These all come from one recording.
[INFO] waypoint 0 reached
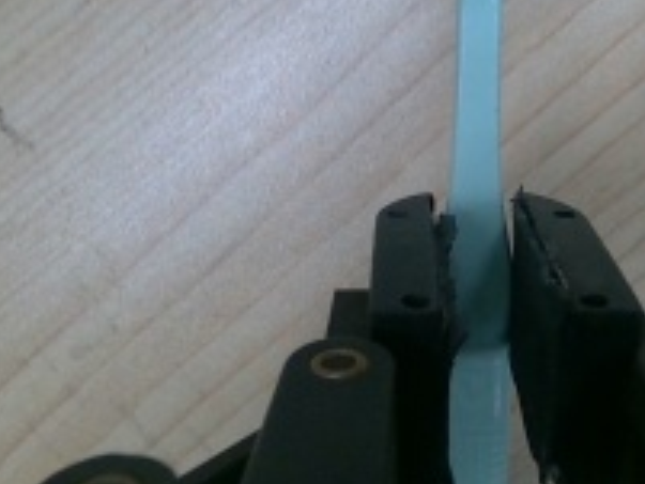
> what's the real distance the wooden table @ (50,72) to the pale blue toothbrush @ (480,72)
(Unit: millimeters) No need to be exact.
95 millimeters
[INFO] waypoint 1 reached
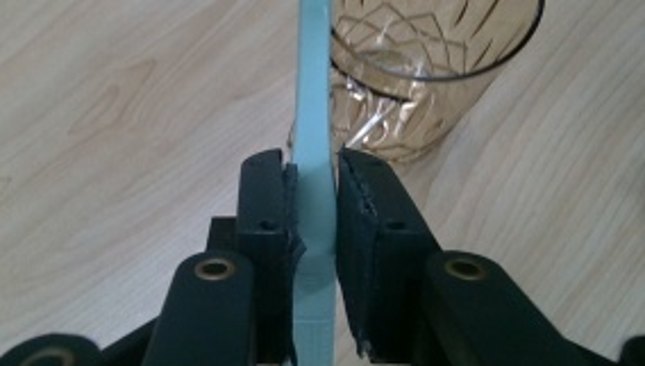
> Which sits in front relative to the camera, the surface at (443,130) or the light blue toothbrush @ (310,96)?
the light blue toothbrush @ (310,96)
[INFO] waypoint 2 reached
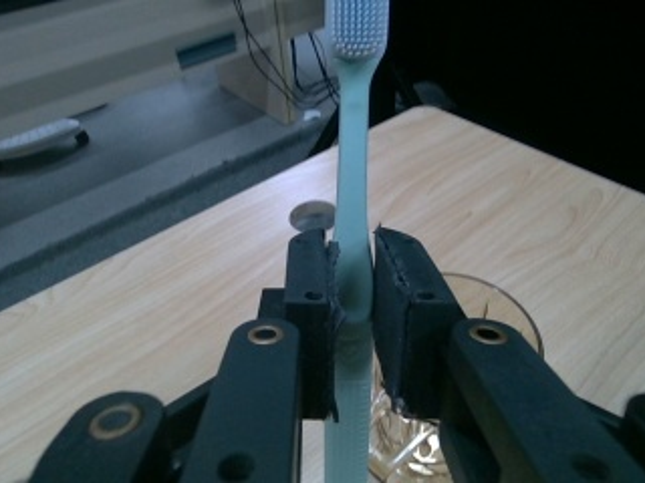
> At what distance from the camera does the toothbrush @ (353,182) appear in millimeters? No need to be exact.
98 millimeters
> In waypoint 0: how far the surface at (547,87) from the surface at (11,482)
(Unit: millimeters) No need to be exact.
144 millimeters
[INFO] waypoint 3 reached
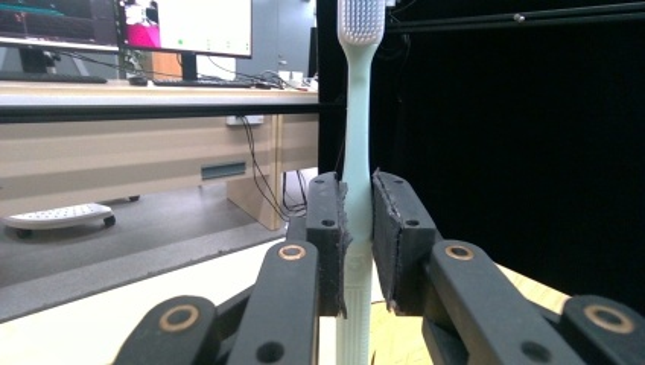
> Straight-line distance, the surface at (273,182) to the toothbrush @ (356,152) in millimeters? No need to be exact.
1665 millimeters
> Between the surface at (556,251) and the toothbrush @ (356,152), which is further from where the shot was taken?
the surface at (556,251)
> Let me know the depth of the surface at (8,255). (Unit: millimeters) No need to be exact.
1466 millimeters
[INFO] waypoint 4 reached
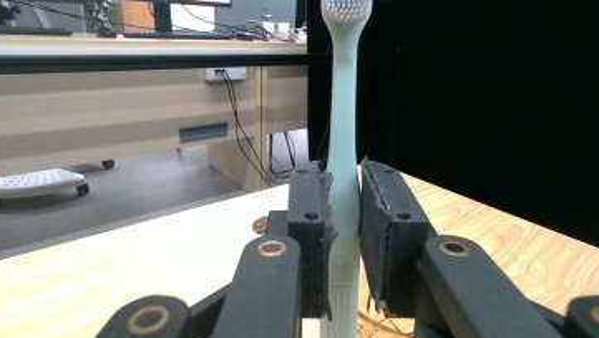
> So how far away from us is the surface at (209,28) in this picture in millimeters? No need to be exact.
1820 millimeters
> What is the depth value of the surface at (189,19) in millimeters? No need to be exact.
1759 millimeters
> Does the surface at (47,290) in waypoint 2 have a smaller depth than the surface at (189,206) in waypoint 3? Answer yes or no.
yes
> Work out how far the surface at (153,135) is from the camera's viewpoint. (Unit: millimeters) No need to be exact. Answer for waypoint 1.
253 millimeters
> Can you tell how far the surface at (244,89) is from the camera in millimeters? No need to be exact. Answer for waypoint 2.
1958 millimeters
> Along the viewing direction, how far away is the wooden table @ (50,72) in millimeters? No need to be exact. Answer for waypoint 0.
147 millimeters
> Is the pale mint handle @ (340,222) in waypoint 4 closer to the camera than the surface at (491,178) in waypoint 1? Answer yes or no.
yes
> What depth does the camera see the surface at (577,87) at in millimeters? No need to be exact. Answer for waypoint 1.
274 millimeters
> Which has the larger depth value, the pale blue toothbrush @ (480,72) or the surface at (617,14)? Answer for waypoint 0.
the surface at (617,14)
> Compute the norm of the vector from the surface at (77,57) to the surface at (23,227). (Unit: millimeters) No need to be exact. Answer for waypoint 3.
848 millimeters
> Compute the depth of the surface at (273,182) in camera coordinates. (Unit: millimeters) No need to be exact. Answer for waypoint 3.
1739 millimeters
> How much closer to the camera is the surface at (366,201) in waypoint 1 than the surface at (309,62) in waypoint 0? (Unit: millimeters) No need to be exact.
50 millimeters
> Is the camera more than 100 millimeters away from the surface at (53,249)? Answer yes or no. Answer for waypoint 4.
yes
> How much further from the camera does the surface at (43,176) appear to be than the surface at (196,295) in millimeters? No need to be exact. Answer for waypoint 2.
1303 millimeters
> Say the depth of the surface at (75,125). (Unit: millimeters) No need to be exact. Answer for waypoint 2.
1774 millimeters
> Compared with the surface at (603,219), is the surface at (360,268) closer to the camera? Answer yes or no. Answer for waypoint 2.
yes
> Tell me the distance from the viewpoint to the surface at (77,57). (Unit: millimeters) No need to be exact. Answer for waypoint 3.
1446 millimeters
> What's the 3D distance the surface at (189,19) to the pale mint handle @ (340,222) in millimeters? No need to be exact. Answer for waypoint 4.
1900 millimeters
